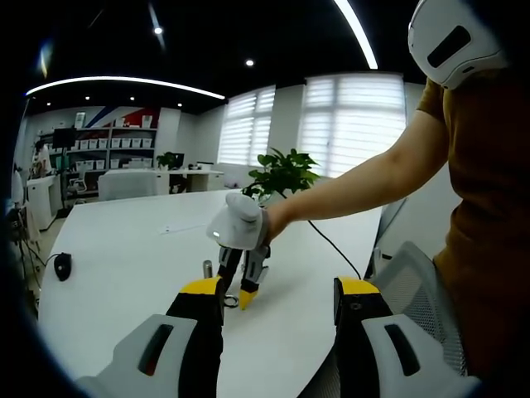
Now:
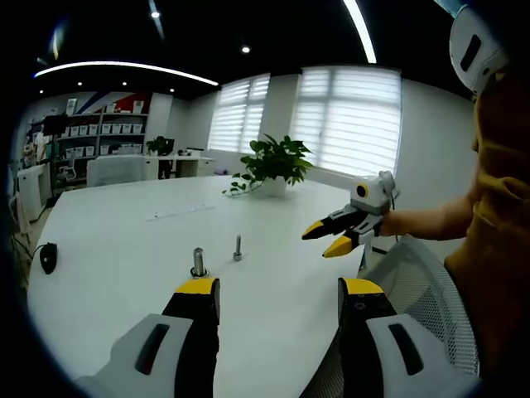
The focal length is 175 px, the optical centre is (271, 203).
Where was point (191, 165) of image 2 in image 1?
[202, 179]
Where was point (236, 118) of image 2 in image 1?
[244, 132]
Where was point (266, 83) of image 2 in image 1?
[272, 95]
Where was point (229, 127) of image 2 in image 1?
[238, 140]
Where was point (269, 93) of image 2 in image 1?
[275, 105]
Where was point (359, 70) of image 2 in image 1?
[363, 76]
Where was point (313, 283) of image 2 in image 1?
[317, 293]
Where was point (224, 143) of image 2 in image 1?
[234, 156]
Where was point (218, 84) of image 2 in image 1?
[224, 97]
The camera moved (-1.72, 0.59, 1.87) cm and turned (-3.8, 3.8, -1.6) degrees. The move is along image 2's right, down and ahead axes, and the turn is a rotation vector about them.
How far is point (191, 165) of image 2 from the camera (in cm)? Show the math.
In image 1: (202, 179)
Lens distortion: too large to triangulate
Estimated depth ≈ 247.5 cm
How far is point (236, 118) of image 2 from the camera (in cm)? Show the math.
In image 1: (244, 132)
Lens distortion: too large to triangulate
Estimated depth ≈ 309.5 cm
